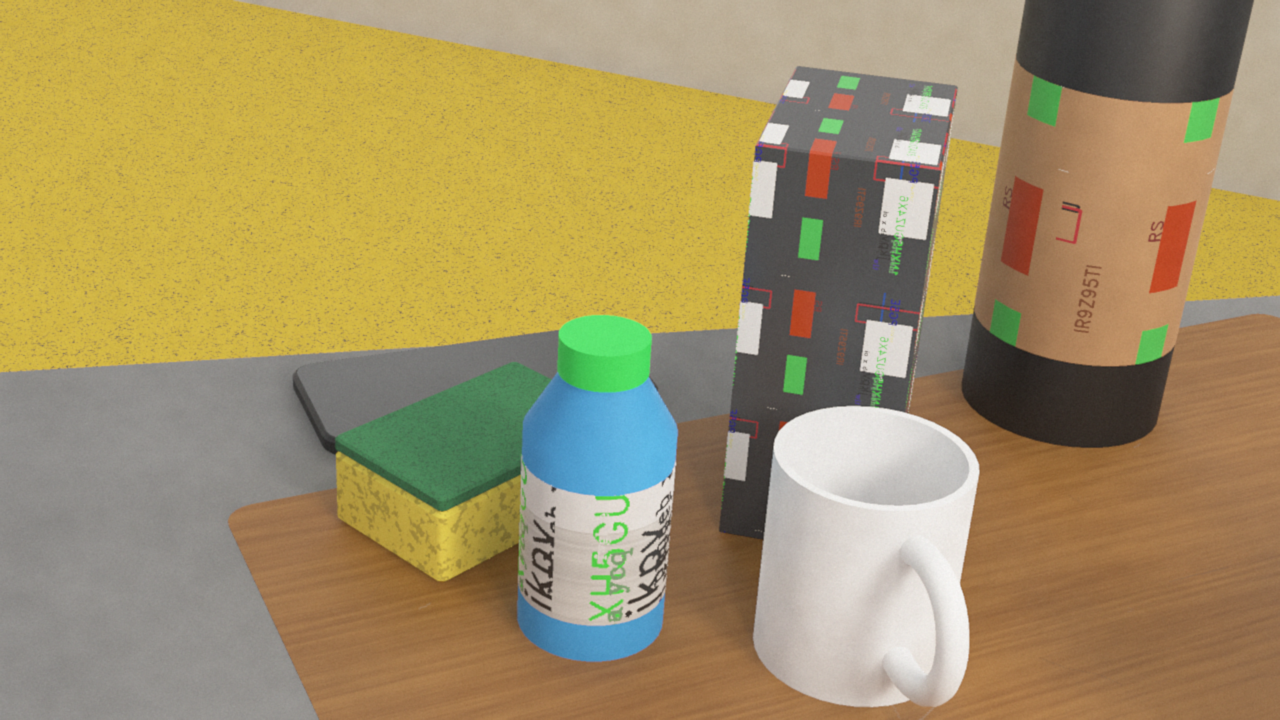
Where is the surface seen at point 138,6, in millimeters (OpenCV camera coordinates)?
(-1380, -973, 4553)

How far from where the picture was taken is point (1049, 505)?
66.9 centimetres

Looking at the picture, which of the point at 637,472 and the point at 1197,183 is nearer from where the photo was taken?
the point at 637,472

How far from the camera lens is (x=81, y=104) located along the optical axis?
150.39 inches

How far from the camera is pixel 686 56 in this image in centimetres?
416.4

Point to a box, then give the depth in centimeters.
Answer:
(832, 262), 57.7 centimeters

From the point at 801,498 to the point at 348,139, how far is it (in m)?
3.31

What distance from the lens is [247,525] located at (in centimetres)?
62.3

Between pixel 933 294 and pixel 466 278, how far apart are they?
885mm

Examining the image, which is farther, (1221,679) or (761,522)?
(761,522)

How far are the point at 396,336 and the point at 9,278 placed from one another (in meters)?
0.73

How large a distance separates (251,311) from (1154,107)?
95.99 inches

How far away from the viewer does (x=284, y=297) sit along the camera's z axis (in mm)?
2973

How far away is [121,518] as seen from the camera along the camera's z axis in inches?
24.52

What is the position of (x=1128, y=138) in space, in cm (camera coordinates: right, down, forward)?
(19.2, -8.7, 64.9)

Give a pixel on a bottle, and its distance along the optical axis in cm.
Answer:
(596,497), 53.1 cm

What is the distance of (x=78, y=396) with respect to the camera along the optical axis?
27.68 inches

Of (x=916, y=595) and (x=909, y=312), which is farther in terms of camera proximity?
(x=909, y=312)

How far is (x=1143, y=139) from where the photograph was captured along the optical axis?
649mm
